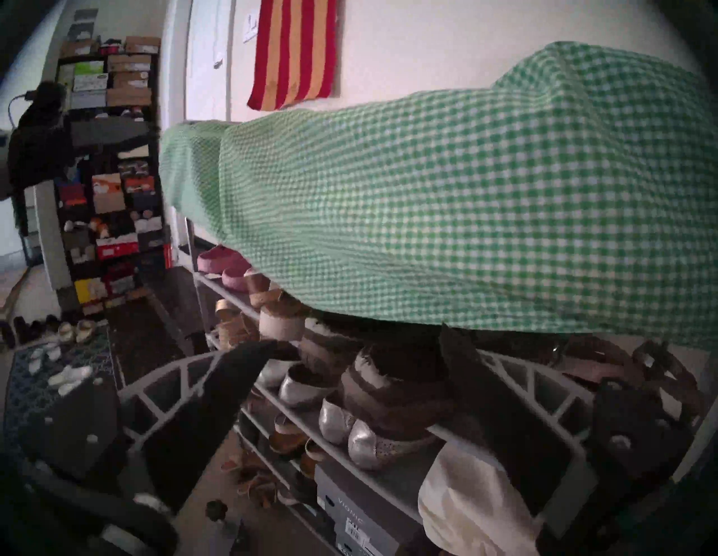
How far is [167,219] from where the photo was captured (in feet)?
6.04

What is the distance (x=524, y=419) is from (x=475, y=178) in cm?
10.8

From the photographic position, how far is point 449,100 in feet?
0.42

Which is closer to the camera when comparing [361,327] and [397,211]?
[397,211]

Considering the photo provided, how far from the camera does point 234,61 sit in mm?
868

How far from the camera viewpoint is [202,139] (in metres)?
0.40

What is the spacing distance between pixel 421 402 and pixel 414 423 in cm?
2.1

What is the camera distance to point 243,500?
0.72 m

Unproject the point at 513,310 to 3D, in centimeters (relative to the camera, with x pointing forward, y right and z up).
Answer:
(15.3, 9.3, -2.2)

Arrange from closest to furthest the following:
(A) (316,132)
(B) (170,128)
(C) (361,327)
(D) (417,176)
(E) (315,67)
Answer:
(D) (417,176) < (A) (316,132) < (C) (361,327) < (B) (170,128) < (E) (315,67)

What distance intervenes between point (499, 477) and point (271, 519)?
0.76 meters

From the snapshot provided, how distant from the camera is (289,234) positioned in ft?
0.90

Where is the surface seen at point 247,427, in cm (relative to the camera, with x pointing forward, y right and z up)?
(75.0, -31.7, -45.7)

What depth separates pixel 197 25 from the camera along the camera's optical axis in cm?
120.9

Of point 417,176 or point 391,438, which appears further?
point 391,438

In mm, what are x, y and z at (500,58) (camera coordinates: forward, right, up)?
(373, 233, 341)

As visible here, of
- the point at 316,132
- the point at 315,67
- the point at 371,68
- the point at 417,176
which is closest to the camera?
the point at 417,176

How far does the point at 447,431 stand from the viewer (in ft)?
0.80

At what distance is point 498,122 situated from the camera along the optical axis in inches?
4.60

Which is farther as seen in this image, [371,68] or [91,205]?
[91,205]

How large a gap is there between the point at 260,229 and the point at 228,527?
820 mm

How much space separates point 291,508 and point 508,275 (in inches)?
36.96

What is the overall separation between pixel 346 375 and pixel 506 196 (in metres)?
0.19
